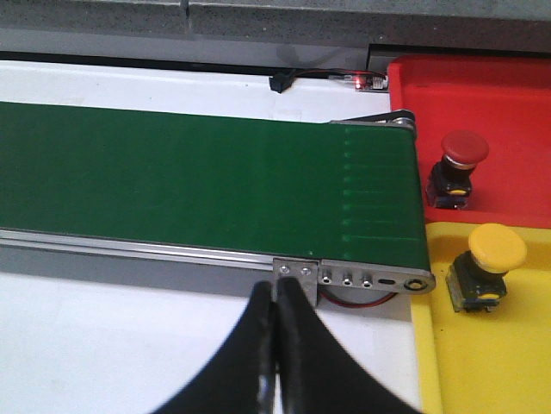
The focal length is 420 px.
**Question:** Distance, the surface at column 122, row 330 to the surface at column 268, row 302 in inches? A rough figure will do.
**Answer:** 11 inches

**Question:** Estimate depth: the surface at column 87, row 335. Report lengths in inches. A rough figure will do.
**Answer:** 13 inches

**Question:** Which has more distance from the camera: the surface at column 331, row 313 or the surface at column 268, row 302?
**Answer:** the surface at column 331, row 313

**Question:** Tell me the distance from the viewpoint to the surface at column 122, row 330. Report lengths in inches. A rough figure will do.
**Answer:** 13 inches

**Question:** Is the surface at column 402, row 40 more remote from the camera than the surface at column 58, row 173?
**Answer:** yep

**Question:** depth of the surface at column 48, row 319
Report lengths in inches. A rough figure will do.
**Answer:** 14 inches

